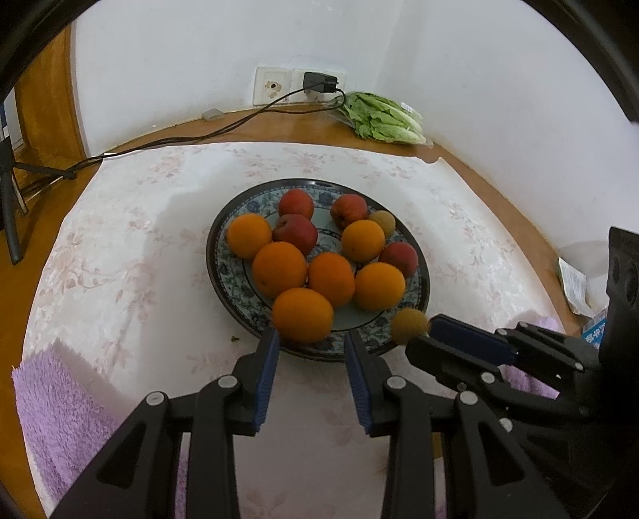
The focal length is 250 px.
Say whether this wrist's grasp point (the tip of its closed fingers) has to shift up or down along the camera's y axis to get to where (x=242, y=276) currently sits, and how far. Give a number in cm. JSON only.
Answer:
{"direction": "up", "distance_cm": 3.3}

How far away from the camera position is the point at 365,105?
402mm

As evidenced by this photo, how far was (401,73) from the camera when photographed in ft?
1.601

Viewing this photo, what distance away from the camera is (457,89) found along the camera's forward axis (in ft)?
1.345

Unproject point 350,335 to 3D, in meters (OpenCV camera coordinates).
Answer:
(0.020, 0.030, 0.114)

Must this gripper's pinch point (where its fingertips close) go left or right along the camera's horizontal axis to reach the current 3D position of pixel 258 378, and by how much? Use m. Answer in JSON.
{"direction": "left", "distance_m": 0.018}

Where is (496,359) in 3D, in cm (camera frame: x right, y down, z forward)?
(10.8, 5.0, 10.3)

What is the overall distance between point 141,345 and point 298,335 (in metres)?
0.103

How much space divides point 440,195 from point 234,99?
41.1 centimetres

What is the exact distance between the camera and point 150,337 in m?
0.131

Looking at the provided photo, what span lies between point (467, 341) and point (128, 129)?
1.642 feet

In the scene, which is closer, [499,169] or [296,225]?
[296,225]

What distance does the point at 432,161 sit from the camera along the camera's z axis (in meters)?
0.429

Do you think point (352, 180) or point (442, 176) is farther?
point (442, 176)

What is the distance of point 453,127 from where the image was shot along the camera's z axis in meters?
0.487

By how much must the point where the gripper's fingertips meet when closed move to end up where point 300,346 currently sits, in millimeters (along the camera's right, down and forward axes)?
(-5, 7, 5)

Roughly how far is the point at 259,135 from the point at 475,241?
0.351 meters

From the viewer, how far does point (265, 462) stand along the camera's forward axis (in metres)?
0.105

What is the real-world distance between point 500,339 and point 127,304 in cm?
24.0

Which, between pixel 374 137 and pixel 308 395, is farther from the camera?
pixel 374 137

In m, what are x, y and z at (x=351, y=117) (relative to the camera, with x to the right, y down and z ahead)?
(0.082, -0.300, 0.399)

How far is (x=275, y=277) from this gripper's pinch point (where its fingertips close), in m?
0.040

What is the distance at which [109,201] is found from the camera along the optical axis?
0.191m

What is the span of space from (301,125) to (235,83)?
160 millimetres

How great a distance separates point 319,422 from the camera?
12.5cm

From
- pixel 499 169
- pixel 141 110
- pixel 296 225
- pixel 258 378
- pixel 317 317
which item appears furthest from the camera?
pixel 499 169

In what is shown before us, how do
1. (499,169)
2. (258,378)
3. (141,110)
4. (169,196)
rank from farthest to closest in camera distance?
(499,169), (141,110), (169,196), (258,378)
